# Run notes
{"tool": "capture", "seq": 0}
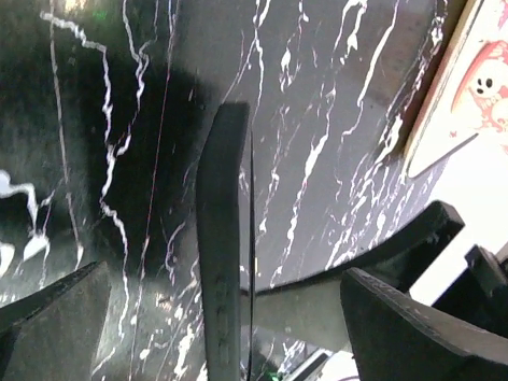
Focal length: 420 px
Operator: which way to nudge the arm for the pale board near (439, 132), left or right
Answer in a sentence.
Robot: It's right for the pale board near (439, 132).
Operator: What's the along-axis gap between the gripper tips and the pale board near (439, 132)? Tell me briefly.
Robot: About 10.6 inches.
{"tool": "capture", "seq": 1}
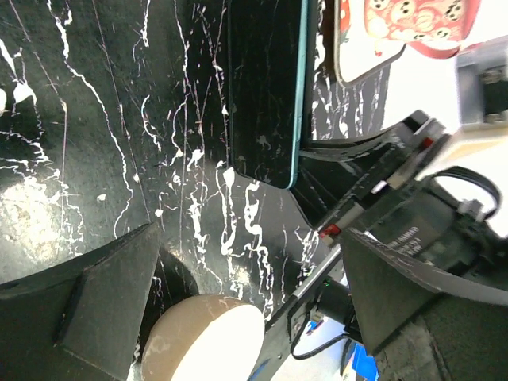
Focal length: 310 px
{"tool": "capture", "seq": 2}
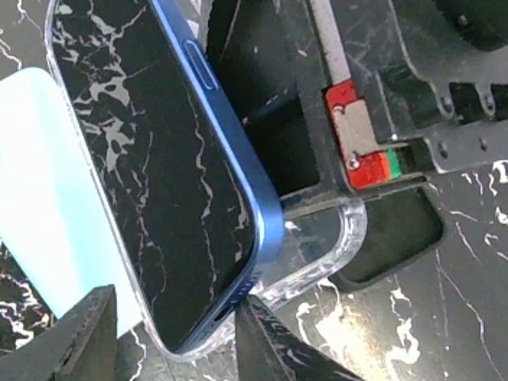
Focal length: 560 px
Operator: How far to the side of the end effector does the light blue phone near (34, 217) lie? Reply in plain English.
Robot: 2.9 inches left to line up with the light blue phone near (34, 217).
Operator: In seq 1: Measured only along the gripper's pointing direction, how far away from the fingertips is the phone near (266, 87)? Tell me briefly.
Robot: Roughly 5.1 inches ahead of the tips.
